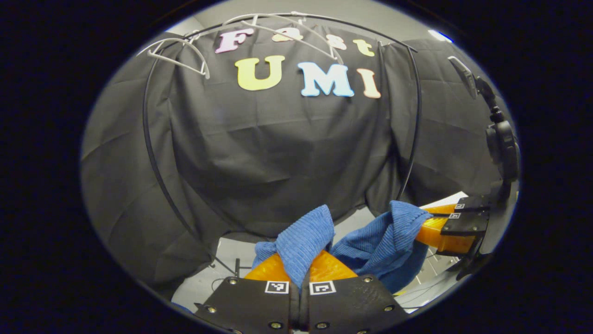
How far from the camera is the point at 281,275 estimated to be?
0.076 metres

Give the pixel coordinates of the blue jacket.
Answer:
(304, 241)

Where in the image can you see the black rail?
(151, 154)
